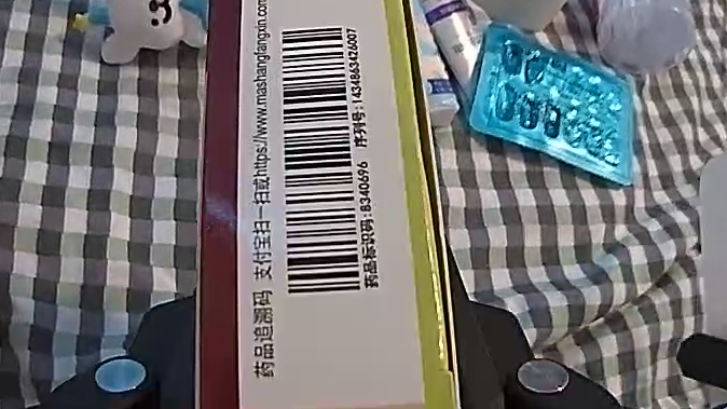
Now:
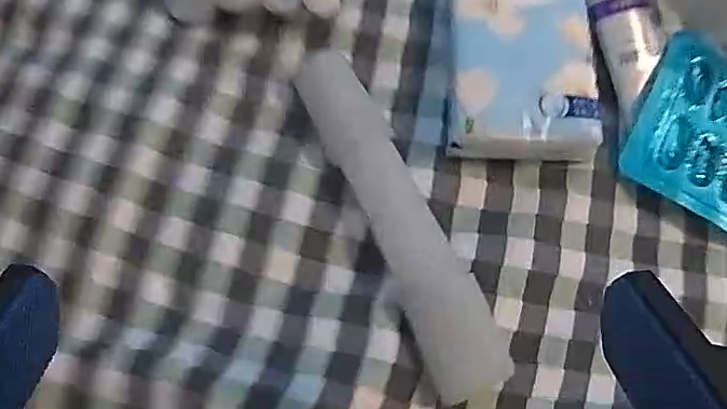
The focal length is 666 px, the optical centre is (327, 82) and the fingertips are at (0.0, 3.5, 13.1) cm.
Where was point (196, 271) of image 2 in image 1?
[191, 258]
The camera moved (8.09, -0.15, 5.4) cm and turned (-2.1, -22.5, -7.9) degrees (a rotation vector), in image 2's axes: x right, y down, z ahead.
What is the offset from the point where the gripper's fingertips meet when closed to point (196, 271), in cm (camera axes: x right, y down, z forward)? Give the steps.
Same point in image 1: (191, 258)
Lens distortion: small
Corrected for the turn = (191, 258) rotated by (2.1, 22.5, 7.9) degrees = (434, 229)
Disparity in x = 434 - 196 = 238 px
Pixels from centre = 434 - 327 = 107 px
Depth = (focal length · move right - pixels from centre · move ahead) / disparity = (666 · 8.09 - 107 · 5.4) / 238 = (5387.94 - 577.8) / 238 = 4810.14 / 238 = 20.2 cm
Right of the camera ≈ -4.2 cm
Down from the camera ≈ 6.0 cm
From the fingertips = (right, down, depth) - fingertips = (-4.2, 6.0, 20.2) - (0.0, 3.5, 13.1) = (-4.2, 2.5, 7.1) cm
Between the fingers? no
